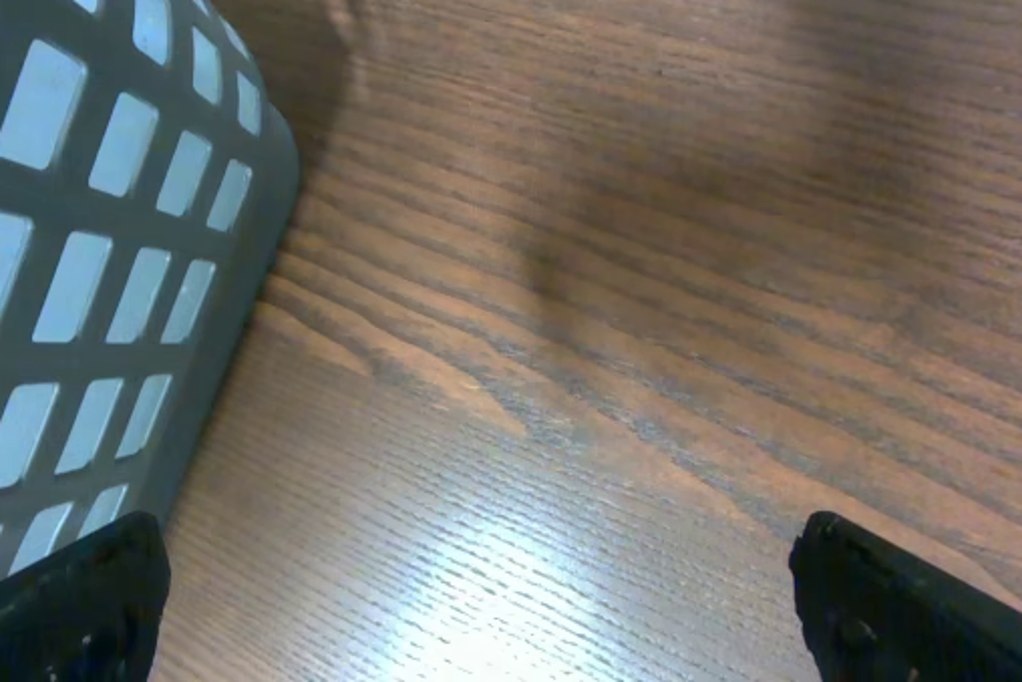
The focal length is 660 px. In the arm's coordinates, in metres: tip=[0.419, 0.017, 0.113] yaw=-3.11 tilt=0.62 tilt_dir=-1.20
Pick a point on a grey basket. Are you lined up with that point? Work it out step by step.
Grey basket: at (63, 161)
Where the gripper would land, going straight down: (552, 471)
Gap right in the picture ~ -0.080 m
Gap up in the picture ~ 0.067 m
Picture right, in the arm's axes = (cos(yaw), sin(yaw)) = (cos(-3.11), sin(-3.11)) = (-1.000, -0.032)
Picture up, in the arm's axes = (-sin(yaw), cos(yaw)) = (0.032, -1.000)
Move = gap right * picture right + gap up * picture up = -0.080 * (-1.000, -0.032) + 0.067 * (0.032, -1.000) = (0.082, -0.064) m
Goal = tip + move = (0.419, 0.017) + (0.082, -0.064) = (0.501, -0.047) m
Length of the move = sqrt(0.082**2 + (-0.064)**2) = 0.104 m
Lined up (within 0.02 m)? 0.104 >= 0.02, so no
